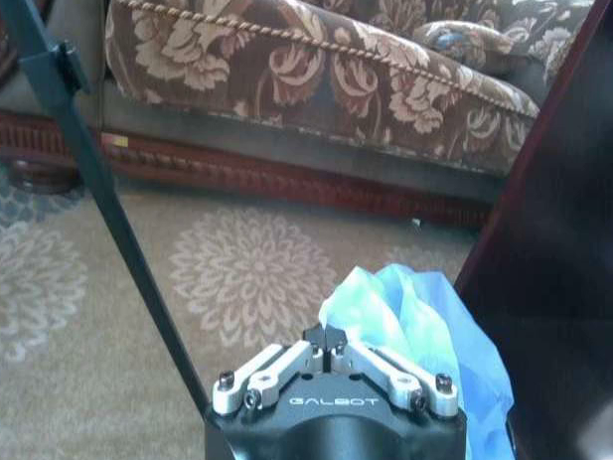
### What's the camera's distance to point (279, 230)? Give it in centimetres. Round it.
101 cm

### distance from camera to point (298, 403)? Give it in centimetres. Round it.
13 cm

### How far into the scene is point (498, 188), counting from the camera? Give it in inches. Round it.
48 in

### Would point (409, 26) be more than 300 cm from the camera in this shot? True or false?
false

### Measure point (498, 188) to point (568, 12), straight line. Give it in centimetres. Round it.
56 cm

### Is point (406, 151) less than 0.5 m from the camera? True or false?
false

